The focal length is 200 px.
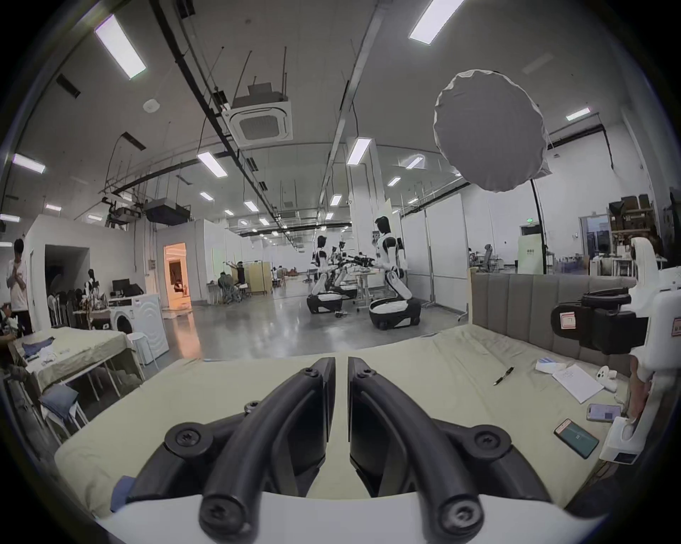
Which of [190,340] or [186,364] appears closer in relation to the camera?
[186,364]

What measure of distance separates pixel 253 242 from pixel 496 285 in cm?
839.3

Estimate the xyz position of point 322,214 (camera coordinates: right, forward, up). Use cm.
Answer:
(-85.6, 899.8, 269.5)

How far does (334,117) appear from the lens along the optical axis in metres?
4.677

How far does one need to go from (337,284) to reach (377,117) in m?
5.130

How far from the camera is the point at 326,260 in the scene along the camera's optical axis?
13.202 feet

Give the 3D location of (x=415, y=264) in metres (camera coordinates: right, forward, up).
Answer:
(1.562, 4.054, 0.187)

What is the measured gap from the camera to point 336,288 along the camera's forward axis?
16.791 ft

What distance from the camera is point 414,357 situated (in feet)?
2.958

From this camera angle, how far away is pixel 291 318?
3946mm

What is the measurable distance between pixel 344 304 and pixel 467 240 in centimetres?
315.1

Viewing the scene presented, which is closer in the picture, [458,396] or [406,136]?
[458,396]

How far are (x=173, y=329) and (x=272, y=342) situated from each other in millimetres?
2667

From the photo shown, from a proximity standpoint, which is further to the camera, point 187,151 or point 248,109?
point 187,151

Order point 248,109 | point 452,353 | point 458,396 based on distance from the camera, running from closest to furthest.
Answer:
1. point 458,396
2. point 452,353
3. point 248,109

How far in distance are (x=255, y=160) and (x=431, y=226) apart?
6728 mm

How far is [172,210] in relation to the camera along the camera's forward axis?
488.2 centimetres

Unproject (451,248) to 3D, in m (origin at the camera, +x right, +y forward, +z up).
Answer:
(1.719, 2.813, 0.380)

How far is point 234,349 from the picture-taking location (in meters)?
2.419

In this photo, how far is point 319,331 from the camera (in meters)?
2.999

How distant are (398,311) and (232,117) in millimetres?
3684

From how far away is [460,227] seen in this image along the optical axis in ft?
8.263

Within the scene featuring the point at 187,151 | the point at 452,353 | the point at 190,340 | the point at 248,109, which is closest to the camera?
the point at 452,353
